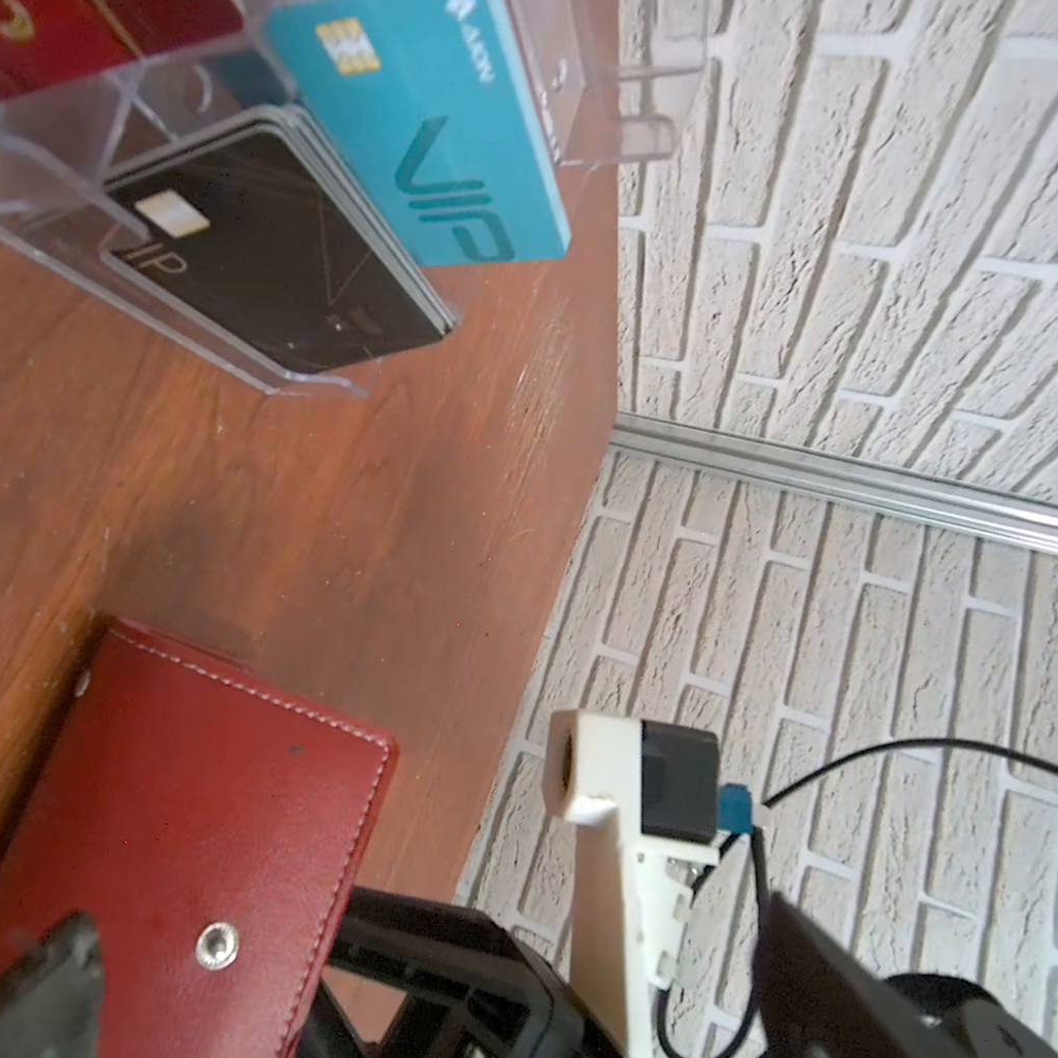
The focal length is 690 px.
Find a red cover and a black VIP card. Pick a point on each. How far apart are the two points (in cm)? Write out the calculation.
Red cover: pixel (204, 804), depth ≈ 14.9 cm
Black VIP card: pixel (259, 254), depth ≈ 13.7 cm
Difference across the image ≈ 10.7 cm
Depth difference = 14.9 - 13.7 = 1.2 cm
Straight-line distance = √(difference across the image² + depth difference²) = √(10.7² + 1.2²) = 10.8 cm
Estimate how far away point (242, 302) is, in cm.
15.3
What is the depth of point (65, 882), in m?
0.146
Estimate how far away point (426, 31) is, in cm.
11.4
